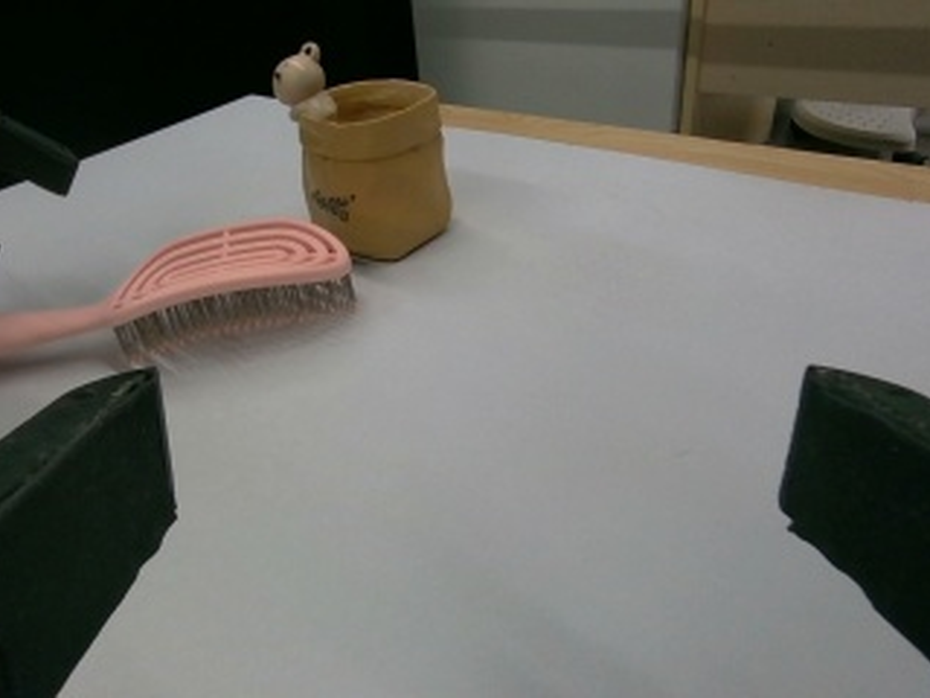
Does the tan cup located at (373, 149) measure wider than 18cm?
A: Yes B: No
B

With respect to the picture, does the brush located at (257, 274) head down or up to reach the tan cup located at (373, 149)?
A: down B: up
B

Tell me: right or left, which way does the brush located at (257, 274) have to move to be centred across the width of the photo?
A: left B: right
B

